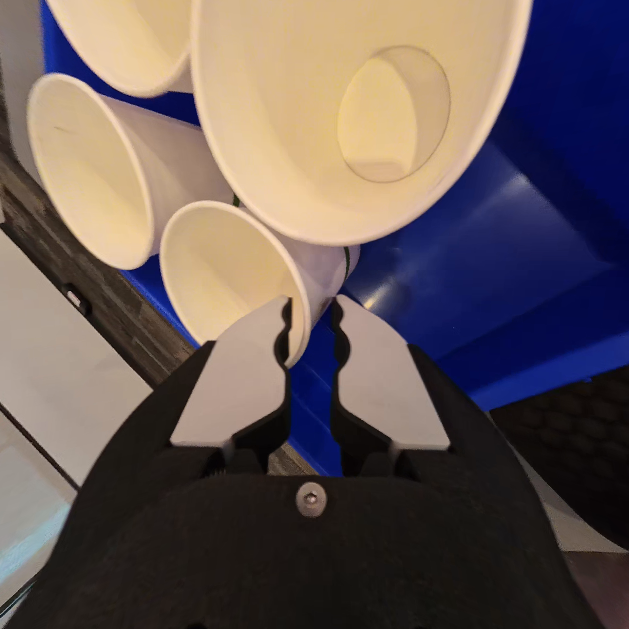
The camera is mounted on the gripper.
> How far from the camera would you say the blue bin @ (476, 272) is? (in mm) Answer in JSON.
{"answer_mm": 173}
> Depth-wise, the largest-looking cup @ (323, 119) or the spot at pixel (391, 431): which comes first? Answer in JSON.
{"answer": "spot at pixel (391, 431)"}
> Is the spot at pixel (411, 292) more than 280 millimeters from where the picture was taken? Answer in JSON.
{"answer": false}
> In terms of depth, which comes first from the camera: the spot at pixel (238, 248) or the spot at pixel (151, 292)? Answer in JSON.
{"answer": "spot at pixel (238, 248)"}
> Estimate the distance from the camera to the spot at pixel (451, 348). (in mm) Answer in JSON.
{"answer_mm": 204}
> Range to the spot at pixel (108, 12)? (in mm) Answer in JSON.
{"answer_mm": 105}
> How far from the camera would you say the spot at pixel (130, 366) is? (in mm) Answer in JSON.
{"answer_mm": 2287}
